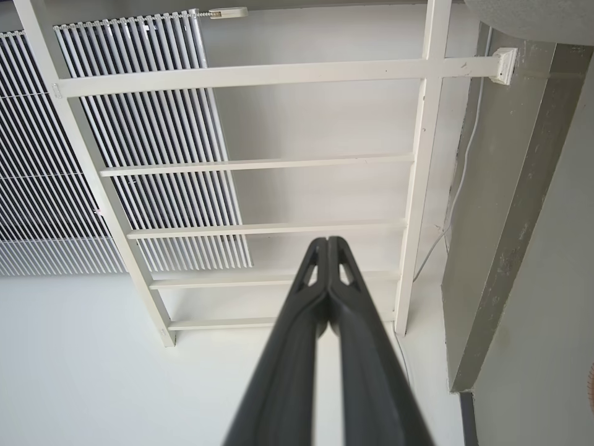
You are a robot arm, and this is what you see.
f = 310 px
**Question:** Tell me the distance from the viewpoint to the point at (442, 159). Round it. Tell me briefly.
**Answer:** 97 cm, roughly.

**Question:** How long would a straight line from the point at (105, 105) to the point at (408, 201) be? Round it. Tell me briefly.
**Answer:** It's about 84 cm.

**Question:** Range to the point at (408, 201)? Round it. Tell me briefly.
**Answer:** 82 cm from the camera.

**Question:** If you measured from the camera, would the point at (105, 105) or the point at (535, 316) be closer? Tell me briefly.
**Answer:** The point at (535, 316), I think.

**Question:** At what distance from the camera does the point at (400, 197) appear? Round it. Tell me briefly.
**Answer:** 106 cm from the camera.

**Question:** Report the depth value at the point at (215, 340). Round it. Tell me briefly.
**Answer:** About 112 cm.

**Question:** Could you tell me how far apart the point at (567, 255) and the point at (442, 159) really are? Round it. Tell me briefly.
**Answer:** approx 49 cm

